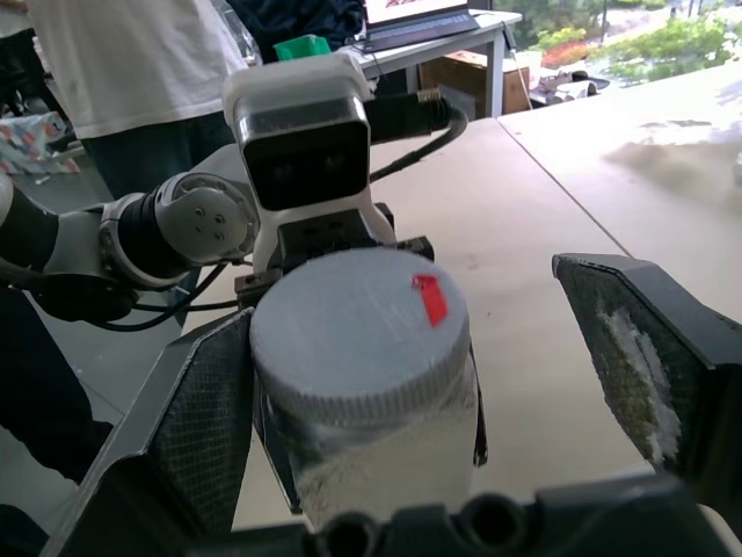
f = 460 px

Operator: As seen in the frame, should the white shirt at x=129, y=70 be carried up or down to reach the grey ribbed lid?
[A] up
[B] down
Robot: [B]
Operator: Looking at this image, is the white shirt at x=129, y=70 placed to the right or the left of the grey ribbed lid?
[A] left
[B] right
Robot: [A]
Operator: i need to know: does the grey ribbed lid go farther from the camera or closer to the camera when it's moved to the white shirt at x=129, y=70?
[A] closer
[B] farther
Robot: [B]
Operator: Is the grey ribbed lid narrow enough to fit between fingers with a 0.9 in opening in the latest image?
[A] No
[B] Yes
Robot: [A]
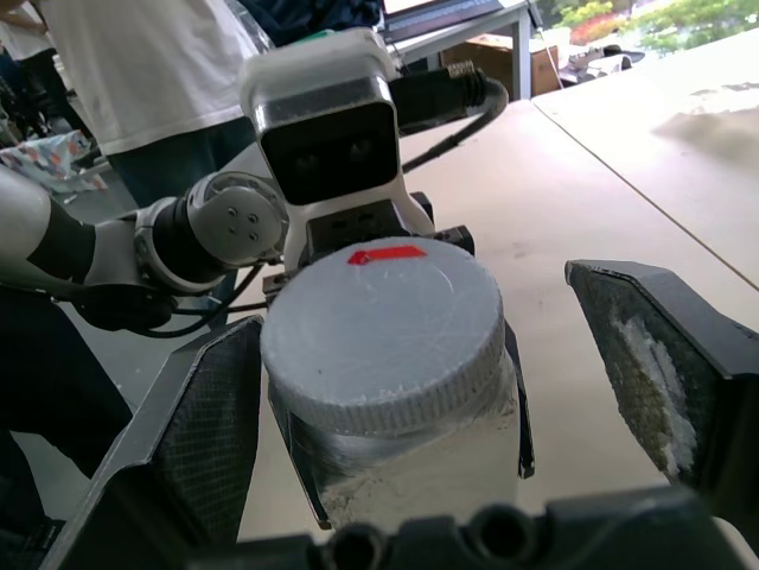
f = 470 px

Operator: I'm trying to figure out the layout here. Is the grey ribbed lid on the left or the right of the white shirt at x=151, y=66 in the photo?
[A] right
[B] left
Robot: [A]
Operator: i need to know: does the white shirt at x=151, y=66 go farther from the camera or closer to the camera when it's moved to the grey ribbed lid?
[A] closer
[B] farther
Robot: [A]
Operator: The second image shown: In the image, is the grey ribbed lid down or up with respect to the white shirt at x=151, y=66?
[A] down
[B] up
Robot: [A]
